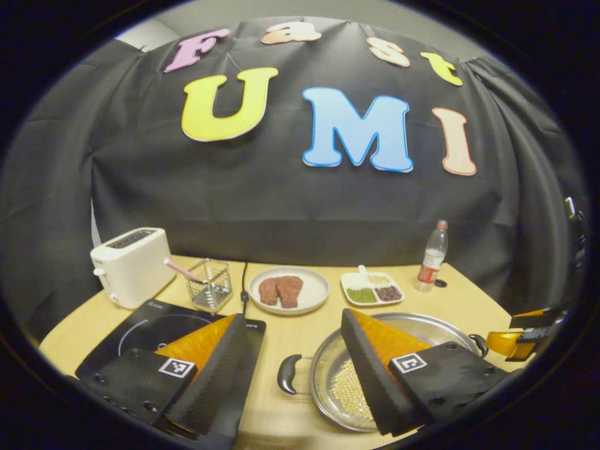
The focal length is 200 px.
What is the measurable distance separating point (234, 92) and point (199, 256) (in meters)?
0.684

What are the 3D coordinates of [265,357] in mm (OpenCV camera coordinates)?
(-57, 273, 285)

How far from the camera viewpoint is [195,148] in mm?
544

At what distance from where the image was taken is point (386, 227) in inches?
24.90

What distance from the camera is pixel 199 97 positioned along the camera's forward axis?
49.8 centimetres

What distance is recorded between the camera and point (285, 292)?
0.479m

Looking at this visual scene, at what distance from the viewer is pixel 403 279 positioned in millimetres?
575

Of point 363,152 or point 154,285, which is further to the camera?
point 363,152

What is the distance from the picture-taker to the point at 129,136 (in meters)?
0.503

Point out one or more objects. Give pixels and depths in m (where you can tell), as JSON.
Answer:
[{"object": "pot", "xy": [337, 381]}, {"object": "induction cooktop", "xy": [137, 328], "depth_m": 0.227}]

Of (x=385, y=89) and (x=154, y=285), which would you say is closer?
(x=154, y=285)

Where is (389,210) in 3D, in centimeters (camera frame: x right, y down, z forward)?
(29.8, -5.4, 62.0)

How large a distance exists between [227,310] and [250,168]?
1.528 ft

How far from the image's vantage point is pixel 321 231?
2.093 ft

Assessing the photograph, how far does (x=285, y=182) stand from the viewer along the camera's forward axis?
1.963 feet

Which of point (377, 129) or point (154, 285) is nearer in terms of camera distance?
point (154, 285)

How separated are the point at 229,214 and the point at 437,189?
746 mm

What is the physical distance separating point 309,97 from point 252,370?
2.565ft
